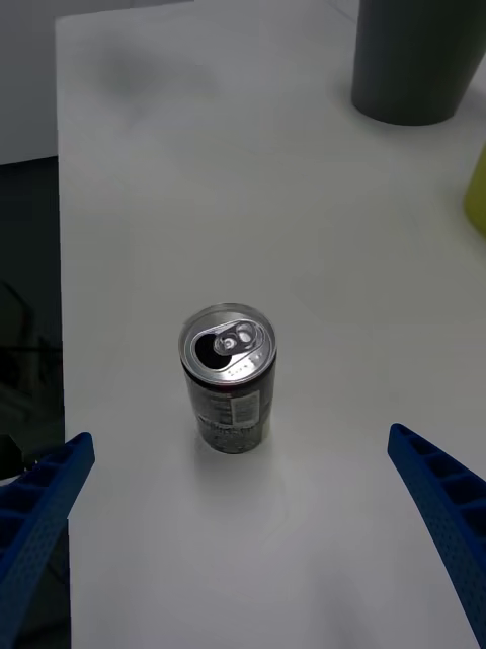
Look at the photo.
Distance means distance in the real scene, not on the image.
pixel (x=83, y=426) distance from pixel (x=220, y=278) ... 6.9 inches
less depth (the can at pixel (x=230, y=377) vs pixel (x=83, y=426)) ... the can at pixel (x=230, y=377)
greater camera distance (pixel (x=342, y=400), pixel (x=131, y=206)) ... pixel (x=131, y=206)
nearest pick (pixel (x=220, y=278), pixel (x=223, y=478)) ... pixel (x=223, y=478)
